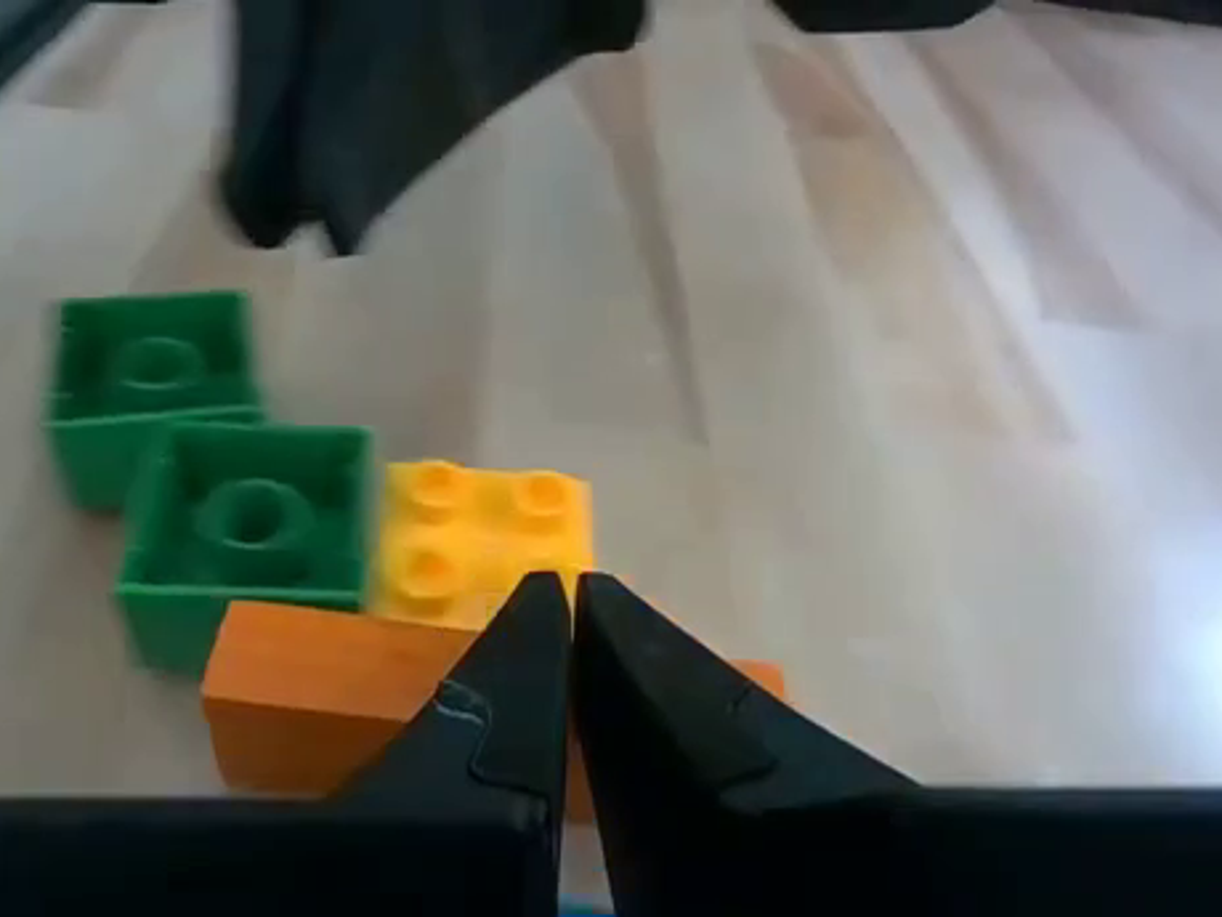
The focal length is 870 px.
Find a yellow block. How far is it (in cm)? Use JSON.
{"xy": [487, 532], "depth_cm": 11.7}
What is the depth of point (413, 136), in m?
0.115
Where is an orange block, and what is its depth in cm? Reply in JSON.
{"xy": [322, 697], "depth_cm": 9.8}
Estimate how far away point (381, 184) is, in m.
0.113
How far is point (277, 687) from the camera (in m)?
0.098
